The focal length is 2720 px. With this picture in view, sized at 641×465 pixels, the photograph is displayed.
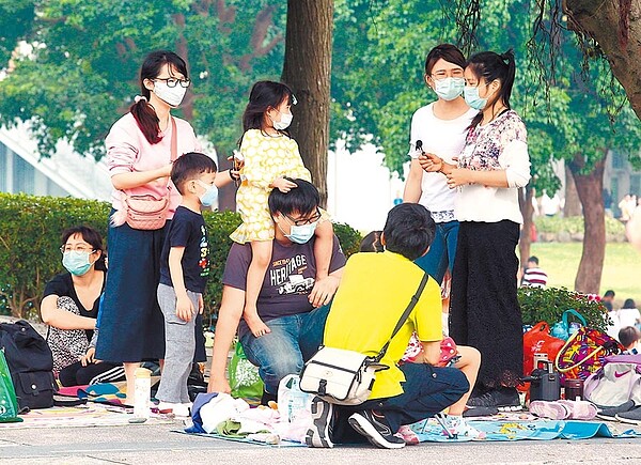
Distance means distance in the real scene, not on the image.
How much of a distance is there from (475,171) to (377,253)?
84.6 inches

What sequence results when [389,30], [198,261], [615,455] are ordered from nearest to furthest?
[615,455] < [198,261] < [389,30]

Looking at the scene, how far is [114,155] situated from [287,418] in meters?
2.36

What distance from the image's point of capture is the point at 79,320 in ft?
54.2

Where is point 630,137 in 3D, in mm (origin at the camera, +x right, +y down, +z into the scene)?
(6068, -1859, 53156)

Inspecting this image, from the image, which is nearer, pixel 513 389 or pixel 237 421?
pixel 237 421

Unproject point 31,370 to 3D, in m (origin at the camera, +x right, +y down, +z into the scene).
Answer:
(-1.59, 0.76, 14.97)

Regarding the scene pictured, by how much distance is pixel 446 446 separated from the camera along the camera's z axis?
12.6 meters

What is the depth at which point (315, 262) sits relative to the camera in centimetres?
1484

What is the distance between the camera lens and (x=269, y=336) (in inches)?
571

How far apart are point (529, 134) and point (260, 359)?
123 feet

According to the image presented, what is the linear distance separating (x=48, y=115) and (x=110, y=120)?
127cm

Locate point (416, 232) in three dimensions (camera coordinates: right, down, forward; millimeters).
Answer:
(443, 0, 12586)

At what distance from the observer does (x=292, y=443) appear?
41.2 ft

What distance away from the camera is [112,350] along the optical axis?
49.3 ft

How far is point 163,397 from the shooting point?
14.5 metres

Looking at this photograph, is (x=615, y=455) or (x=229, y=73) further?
(x=229, y=73)

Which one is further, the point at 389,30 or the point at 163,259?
the point at 389,30

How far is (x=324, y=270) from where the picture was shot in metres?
14.8

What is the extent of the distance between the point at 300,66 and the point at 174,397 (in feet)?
21.8

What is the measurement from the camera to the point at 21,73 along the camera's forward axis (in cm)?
5612

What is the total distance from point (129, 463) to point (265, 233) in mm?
3654

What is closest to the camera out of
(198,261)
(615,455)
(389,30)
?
(615,455)
